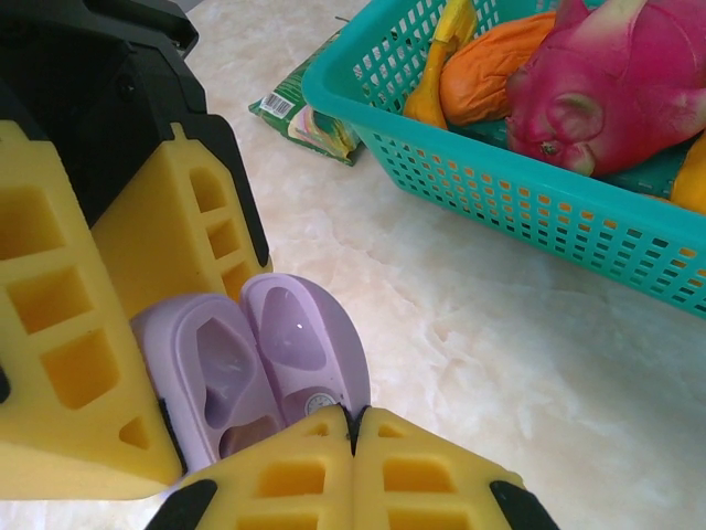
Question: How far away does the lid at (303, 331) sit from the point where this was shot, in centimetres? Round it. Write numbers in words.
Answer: Nine centimetres

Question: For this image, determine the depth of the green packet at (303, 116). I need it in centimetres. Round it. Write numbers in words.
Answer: Thirty-eight centimetres

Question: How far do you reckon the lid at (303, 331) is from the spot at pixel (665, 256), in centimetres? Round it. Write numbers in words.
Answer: Nineteen centimetres

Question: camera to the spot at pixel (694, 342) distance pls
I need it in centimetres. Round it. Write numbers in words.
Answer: Twenty-three centimetres

